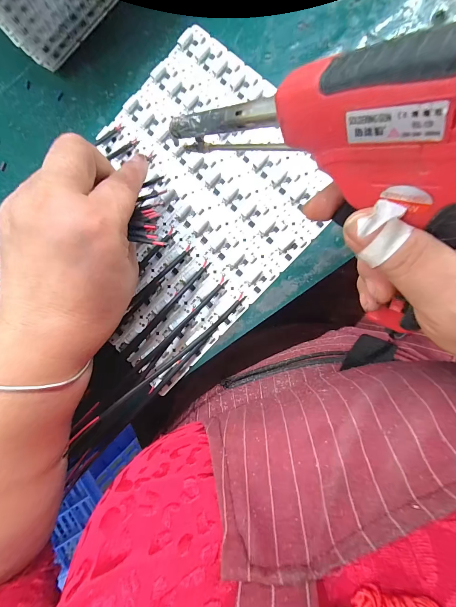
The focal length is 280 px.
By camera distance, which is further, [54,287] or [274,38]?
[274,38]

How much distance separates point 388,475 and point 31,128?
1.214ft

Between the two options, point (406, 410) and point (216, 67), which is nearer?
point (406, 410)

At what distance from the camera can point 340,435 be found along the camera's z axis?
0.460 feet

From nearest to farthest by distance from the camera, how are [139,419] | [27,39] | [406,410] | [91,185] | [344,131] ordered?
[344,131] → [406,410] → [91,185] → [27,39] → [139,419]

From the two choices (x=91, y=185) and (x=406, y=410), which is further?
(x=91, y=185)

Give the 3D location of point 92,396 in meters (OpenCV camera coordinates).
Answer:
(-0.112, 0.078, 0.228)

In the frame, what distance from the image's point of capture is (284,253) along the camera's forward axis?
0.218m

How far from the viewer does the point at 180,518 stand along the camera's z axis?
0.137 meters

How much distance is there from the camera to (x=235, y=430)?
0.169 metres

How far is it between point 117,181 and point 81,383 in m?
0.136

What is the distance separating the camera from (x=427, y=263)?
0.114 meters

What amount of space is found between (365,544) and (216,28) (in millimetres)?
352

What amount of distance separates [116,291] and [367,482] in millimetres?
163

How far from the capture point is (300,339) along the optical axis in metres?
0.298

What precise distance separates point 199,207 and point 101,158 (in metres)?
0.078

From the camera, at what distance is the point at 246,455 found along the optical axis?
0.151m

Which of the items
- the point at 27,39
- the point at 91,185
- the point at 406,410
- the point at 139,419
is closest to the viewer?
the point at 406,410

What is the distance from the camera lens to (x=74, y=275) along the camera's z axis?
0.152 metres

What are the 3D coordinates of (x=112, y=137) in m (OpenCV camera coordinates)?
(-0.101, -0.145, 0.240)

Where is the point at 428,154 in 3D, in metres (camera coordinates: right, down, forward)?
(0.071, -0.053, 0.097)

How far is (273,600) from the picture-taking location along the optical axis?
0.102 meters

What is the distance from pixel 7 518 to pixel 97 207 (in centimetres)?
19.7
